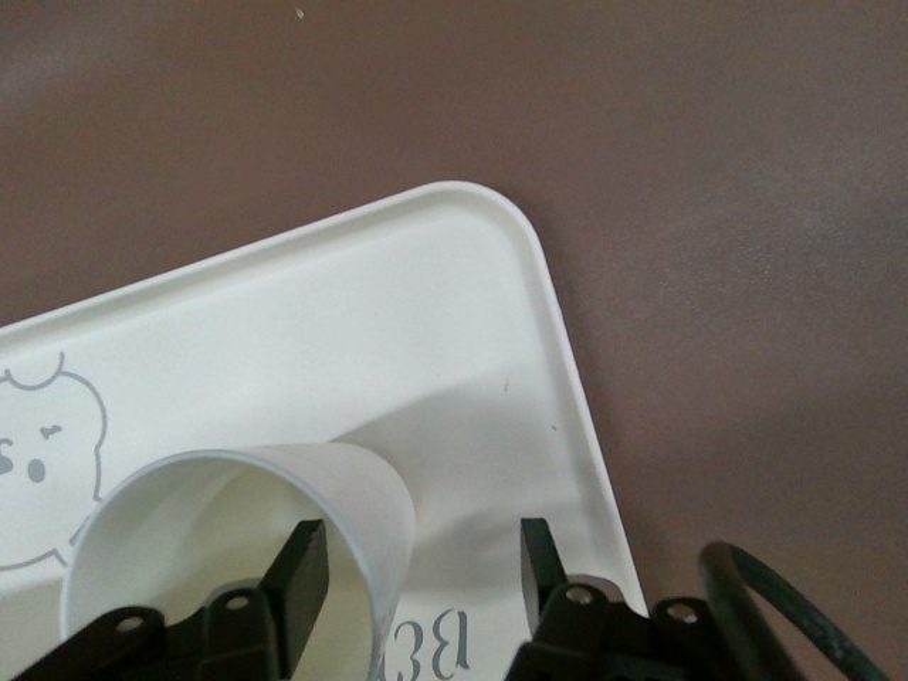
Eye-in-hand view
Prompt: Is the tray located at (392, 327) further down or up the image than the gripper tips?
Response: Up.

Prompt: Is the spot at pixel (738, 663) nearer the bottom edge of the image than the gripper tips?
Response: Yes.

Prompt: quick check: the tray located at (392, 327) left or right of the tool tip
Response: Left.

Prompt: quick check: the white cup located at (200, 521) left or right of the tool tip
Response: Left.

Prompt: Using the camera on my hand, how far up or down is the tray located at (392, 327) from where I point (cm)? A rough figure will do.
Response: Up 6cm.

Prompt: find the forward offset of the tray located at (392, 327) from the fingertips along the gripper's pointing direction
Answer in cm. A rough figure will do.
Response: 5cm.

